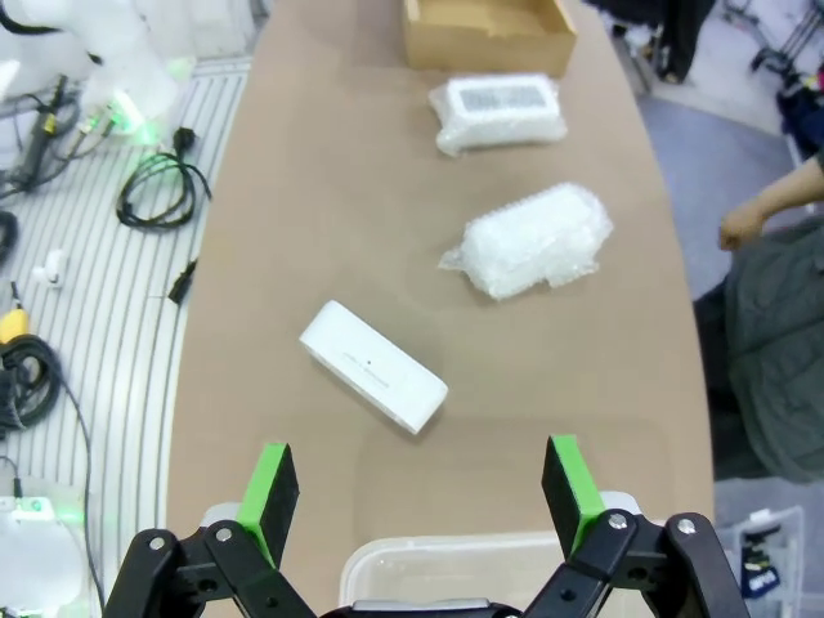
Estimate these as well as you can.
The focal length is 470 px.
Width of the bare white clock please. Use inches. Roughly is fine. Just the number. 2
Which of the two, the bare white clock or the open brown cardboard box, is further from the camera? open brown cardboard box
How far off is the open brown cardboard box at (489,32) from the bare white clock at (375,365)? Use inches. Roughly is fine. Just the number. 19
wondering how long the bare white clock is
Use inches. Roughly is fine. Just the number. 5
